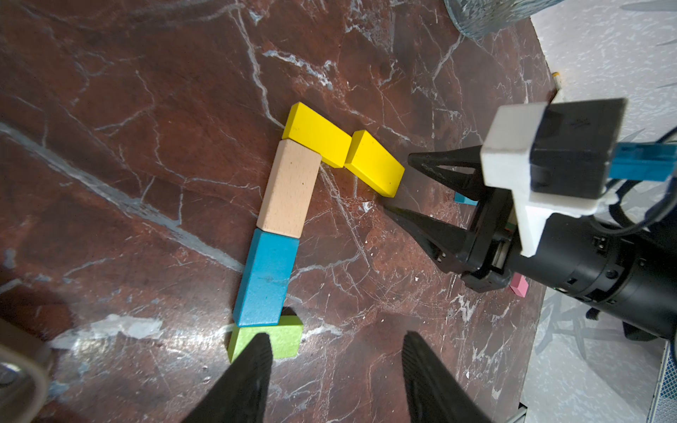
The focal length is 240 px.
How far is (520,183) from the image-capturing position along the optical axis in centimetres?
11.8

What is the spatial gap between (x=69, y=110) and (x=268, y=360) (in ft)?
0.456

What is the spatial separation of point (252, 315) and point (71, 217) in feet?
0.344

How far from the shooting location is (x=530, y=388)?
0.701 m

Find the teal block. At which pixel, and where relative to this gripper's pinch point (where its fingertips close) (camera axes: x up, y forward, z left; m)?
[265, 279], offset (0.007, 0.065, 0.048)

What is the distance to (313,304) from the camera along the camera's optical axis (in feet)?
0.669

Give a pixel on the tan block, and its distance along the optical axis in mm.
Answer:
(290, 190), 162 mm

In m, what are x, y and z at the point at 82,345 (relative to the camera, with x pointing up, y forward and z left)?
(-0.066, 0.122, 0.132)

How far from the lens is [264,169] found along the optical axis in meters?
0.165

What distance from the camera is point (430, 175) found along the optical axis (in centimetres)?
22.6

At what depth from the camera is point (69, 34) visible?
107 millimetres

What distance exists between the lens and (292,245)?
168 mm

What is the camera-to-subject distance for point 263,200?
162mm

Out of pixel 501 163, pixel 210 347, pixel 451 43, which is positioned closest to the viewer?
pixel 501 163

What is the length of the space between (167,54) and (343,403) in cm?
30.2

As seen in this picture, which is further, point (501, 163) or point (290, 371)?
point (290, 371)

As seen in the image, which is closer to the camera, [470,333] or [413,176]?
[413,176]

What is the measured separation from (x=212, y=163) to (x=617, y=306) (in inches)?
10.82

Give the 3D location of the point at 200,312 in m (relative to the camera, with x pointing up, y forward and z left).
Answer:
(-0.062, 0.153, 0.088)
